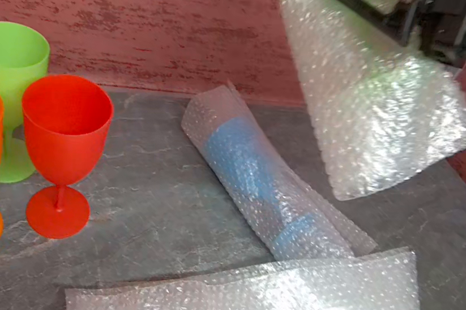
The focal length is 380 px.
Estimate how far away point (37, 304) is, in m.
0.39
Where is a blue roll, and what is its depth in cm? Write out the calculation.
Pixel: (265, 186)
Edge pixels: (189, 102), (332, 258)
Apparent size = √((332 - 189)² + (258 - 102)²) = 212 px
Real size ≈ 28.1 cm
Depth = focal length × real size / apparent size = 380 × 28.1 / 212 = 50.4 cm
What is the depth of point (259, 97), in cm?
79.5
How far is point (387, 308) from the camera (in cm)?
45.0
